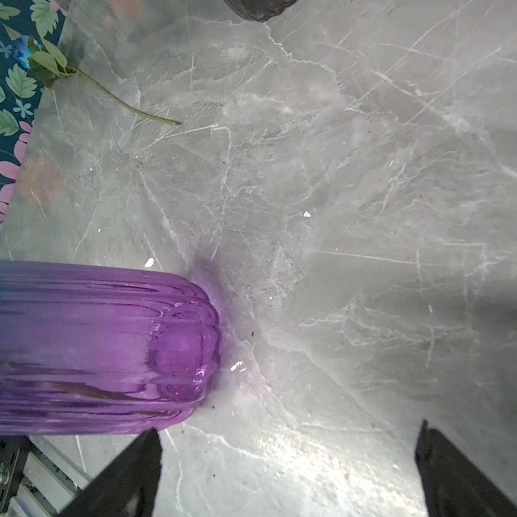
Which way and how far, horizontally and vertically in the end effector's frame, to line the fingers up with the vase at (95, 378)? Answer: 0.104 meters left; 0.039 meters down
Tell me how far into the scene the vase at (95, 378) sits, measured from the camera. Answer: 0.173 meters
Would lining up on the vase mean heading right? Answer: no
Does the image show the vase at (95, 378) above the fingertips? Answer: yes
